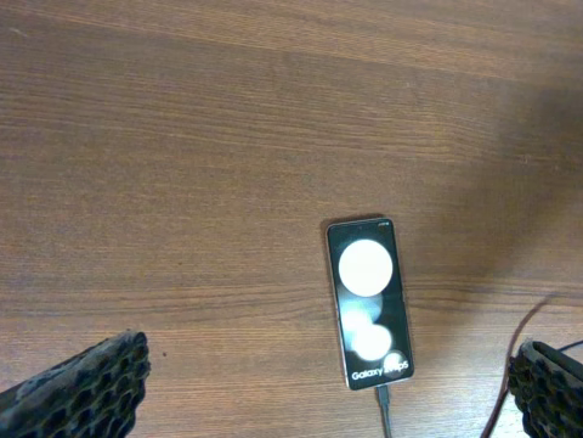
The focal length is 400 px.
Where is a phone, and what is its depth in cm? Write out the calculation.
Position in the image: (360, 239)
Opposite edges: (358, 220), (381, 384)
Apparent size = sqrt((381 - 358)^2 + (384 - 220)^2) = 166 px
Actual size: about 16.6 cm
Depth = focal length * actual size / apparent size = 400 * 16.6 / 166 = 40.0 cm
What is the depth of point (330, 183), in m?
0.407
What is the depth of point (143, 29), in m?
0.379
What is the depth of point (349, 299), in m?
0.394
